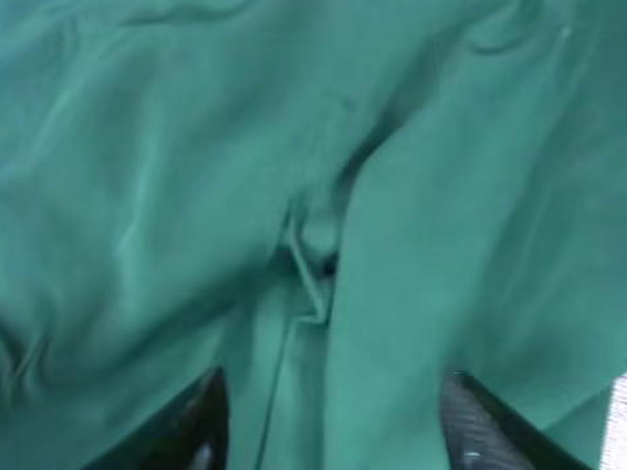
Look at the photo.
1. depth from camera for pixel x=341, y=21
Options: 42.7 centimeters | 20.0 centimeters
20.0 centimeters
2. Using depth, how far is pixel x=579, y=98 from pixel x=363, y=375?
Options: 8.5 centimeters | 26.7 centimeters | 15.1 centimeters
15.1 centimeters
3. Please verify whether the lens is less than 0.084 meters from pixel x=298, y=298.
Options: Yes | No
No
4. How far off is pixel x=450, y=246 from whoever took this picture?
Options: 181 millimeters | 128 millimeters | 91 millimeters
181 millimeters
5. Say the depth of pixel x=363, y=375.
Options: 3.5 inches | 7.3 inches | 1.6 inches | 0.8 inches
7.3 inches
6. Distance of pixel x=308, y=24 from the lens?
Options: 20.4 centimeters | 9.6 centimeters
20.4 centimeters
